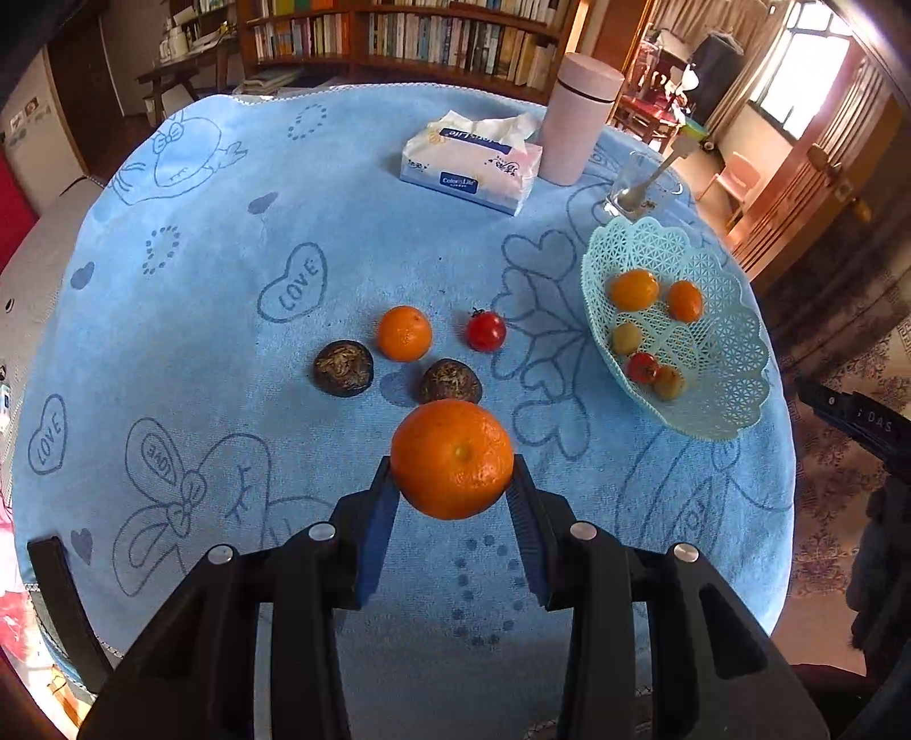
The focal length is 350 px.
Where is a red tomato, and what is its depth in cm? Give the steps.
Location: (485, 332)
Opposite edges: (479, 352), (492, 311)
Size in the image = sqrt((492 - 479)**2 + (352 - 311)**2) = 43 px
Real size ~ 3.1 cm
Distance = focal length * real size / size in the image = 350 * 3.1 / 43 = 25.2 cm
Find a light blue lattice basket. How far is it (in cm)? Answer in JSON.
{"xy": [735, 365], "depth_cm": 25.9}
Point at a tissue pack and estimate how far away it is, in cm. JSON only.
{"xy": [470, 163], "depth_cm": 28.4}
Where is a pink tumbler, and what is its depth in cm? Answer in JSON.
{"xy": [581, 120], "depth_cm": 27.0}
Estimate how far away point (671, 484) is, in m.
0.236
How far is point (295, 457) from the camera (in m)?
0.217
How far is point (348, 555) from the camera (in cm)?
7.2
